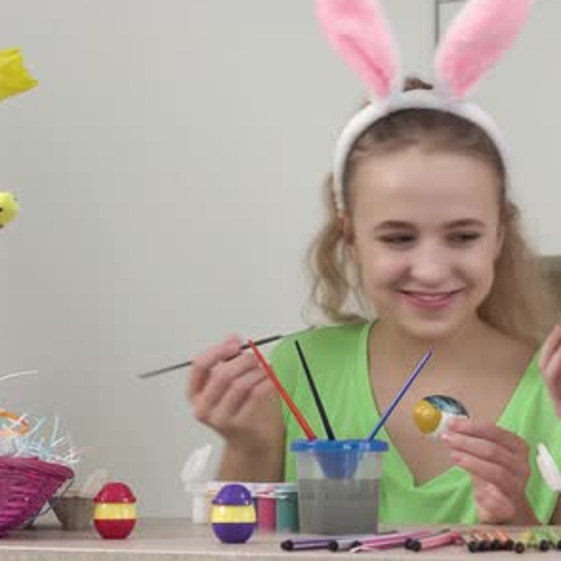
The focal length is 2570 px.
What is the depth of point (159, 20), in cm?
279.3
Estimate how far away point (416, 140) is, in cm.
233.8
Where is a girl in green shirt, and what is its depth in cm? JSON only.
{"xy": [413, 285], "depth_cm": 230.8}
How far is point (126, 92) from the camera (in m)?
2.787
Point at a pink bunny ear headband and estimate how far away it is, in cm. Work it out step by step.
Pixel: (382, 52)
Opposite edges: (331, 44), (512, 41)
Size in pixels = √((512 - 331)² + (44 - 41)²) = 181 px
True size ≈ 15.7 cm
Depth = focal length · true size / size in pixels = 2570 · 15.7 / 181 = 222.9 cm
